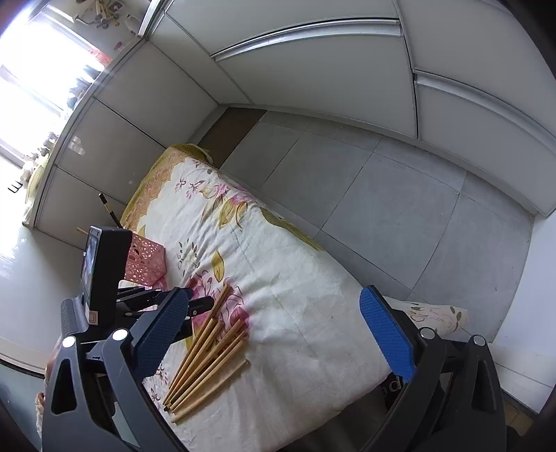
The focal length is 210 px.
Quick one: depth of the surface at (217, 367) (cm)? 23.3
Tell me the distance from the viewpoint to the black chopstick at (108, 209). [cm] 30.5
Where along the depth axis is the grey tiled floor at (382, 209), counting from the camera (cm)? 51.5
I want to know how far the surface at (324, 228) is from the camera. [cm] 58.8
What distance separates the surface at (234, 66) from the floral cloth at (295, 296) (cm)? 81.4
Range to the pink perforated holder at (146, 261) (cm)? 34.3
